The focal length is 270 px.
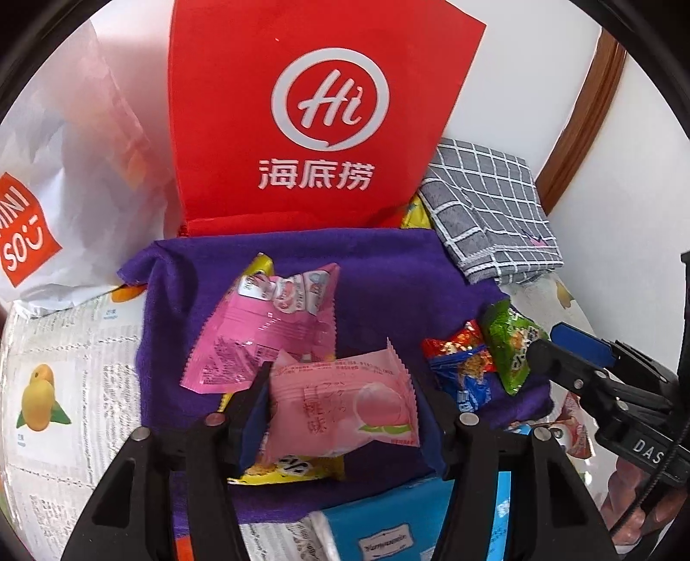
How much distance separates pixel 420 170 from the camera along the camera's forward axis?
0.22 metres

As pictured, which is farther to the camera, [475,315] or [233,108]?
[475,315]

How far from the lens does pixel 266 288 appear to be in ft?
0.47

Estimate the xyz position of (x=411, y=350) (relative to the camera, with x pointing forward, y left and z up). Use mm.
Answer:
(219, -61, -43)

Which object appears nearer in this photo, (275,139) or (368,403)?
(368,403)

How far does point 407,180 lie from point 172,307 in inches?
9.19

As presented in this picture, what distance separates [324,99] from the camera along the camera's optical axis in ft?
0.47

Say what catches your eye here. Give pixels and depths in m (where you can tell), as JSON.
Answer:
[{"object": "white shopping bag", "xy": [65, 193]}, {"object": "larger pink packet", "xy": [263, 323], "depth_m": 0.134}, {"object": "red paper bag", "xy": [324, 108], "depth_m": 0.149}, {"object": "pale pink peach packet", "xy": [345, 414], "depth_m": 0.094}, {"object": "yellow packet", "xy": [293, 468], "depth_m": 0.120}, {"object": "purple cloth", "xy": [387, 280], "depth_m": 0.259}]

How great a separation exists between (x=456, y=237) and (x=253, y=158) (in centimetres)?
21.3

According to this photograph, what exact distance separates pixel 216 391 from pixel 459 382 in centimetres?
17.4

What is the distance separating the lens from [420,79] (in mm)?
141

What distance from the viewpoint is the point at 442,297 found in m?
0.26

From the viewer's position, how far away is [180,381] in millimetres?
151

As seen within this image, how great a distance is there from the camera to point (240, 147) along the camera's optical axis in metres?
0.16

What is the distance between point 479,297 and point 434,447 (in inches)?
8.79

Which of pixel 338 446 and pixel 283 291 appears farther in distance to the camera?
pixel 283 291

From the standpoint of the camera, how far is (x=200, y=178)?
0.16 metres

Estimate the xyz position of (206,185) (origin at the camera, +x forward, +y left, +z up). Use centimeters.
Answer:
(17.1, 10.3, 8.8)
